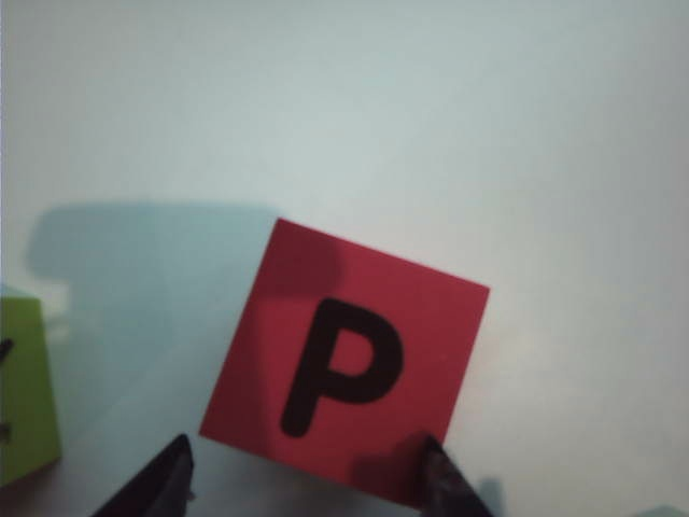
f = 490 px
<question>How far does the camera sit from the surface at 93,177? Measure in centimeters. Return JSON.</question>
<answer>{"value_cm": 16.1}</answer>
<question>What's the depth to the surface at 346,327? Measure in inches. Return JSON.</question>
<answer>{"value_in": 3.9}</answer>
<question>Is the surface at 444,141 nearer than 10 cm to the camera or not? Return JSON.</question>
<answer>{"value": false}</answer>
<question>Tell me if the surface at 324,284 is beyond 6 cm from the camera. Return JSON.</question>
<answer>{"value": true}</answer>
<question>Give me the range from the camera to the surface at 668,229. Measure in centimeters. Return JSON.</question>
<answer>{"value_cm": 15.8}</answer>
